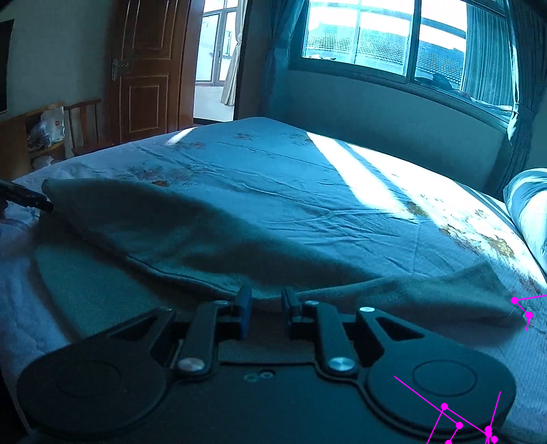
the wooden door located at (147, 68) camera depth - 68 inches
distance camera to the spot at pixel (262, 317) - 10 inches
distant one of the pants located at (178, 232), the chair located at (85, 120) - the chair
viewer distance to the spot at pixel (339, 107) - 59 inches
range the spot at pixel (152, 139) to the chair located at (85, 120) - 56 inches
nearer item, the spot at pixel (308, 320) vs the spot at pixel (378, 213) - the spot at pixel (308, 320)
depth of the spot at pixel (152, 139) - 32 inches
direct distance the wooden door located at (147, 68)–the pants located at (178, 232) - 88 inches
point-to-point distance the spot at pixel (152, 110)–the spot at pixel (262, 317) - 95 inches
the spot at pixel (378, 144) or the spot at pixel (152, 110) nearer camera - the spot at pixel (378, 144)
